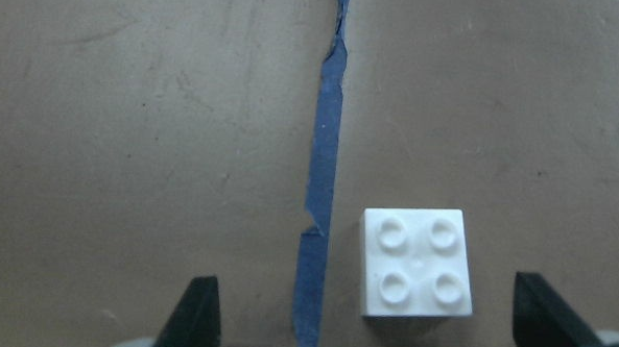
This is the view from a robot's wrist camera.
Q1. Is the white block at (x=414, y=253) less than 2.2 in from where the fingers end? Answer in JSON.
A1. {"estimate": true}

